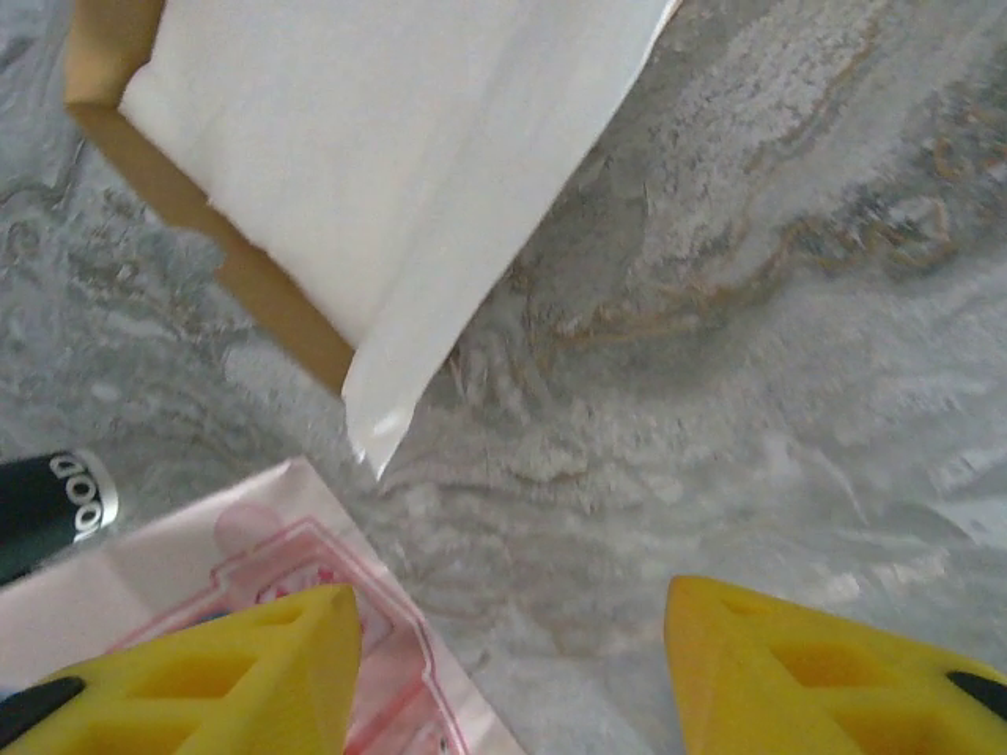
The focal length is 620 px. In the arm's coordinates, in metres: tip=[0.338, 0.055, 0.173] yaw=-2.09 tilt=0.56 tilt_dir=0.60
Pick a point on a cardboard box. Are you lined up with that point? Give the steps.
Cardboard box: at (114, 32)
Going straight down, the gripper lands at: (720, 392)
Error right in the image ≈ -0.265 m
Error up in the image ≈ 0.155 m
Image right, in the arm's axes = (cos(yaw), sin(yaw)) = (cos(-2.09), sin(-2.09)) = (-0.496, -0.868)
Image up, in the arm's axes = (-sin(yaw), cos(yaw)) = (0.868, -0.496)
Move = error right × image right + error up × image up = -0.265 × (-0.496, -0.868) + 0.155 × (0.868, -0.496) = (0.266, 0.153) m
Target = tip + move = (0.338, 0.055) + (0.266, 0.153) = (0.604, 0.208) m
Length of the move = √(0.266² + 0.153²) = 0.307 m
Lined up (within 0.02 m)? 0.307 ≥ 0.02, so no
